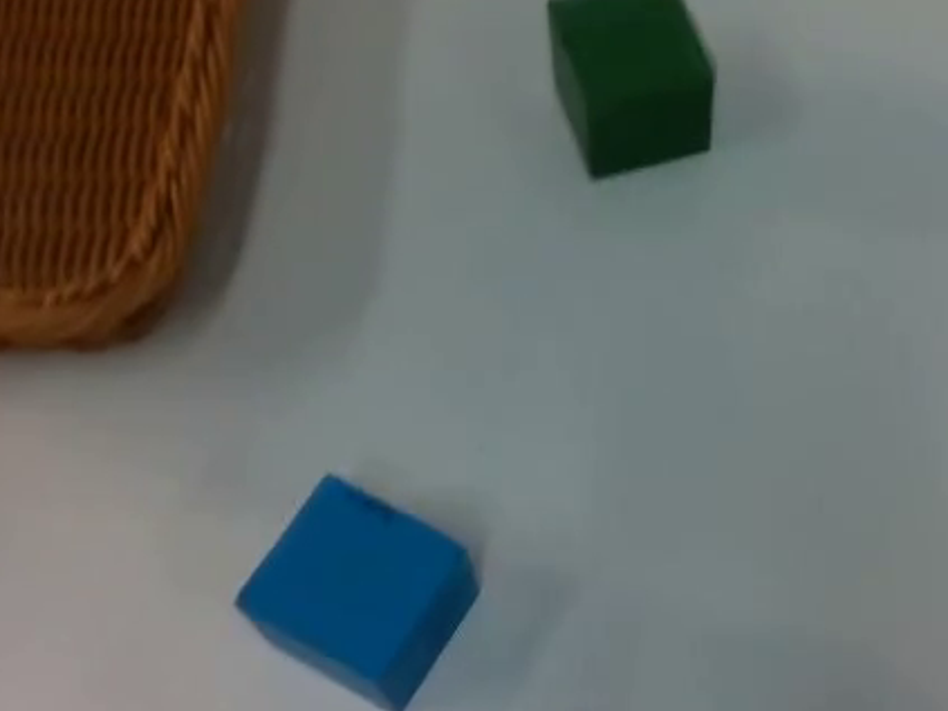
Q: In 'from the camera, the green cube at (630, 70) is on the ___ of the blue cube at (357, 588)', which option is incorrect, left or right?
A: Left
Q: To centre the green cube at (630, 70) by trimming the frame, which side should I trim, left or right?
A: Left
